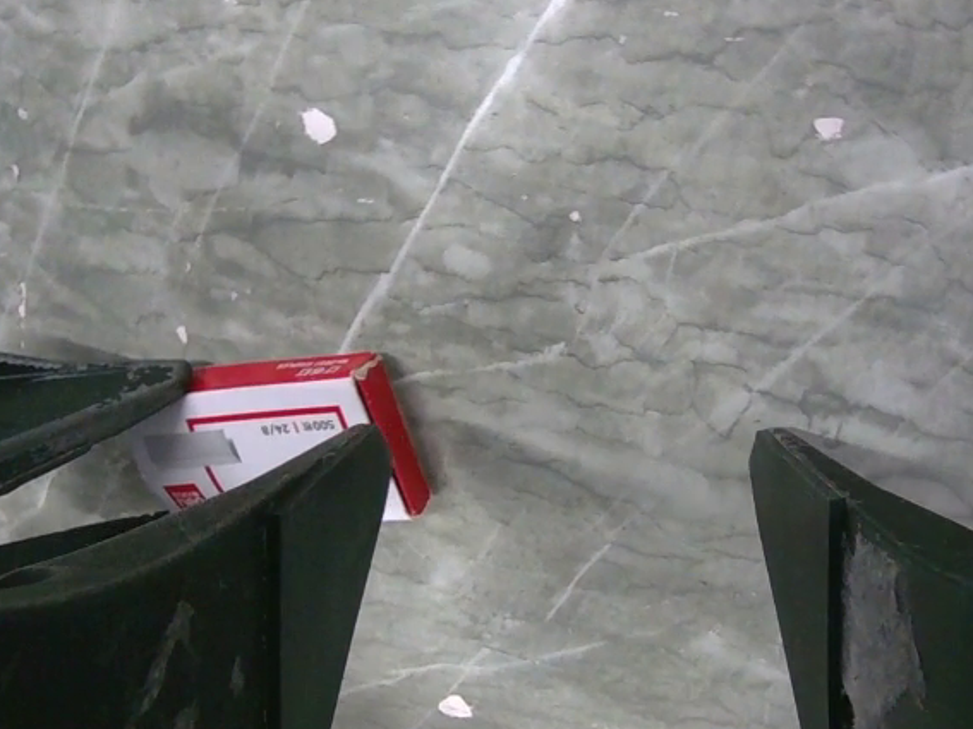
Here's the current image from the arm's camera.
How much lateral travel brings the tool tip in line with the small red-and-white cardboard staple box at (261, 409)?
70 mm to the left
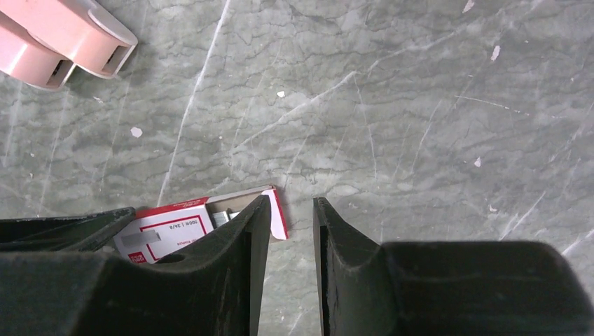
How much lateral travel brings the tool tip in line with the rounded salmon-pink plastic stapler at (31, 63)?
136 mm to the left
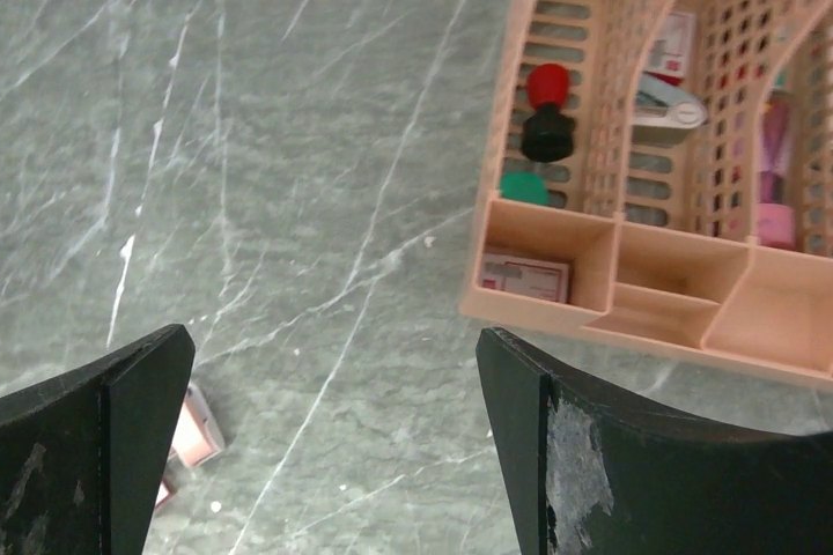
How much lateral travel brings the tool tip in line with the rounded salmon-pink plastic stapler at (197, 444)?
106 mm to the left
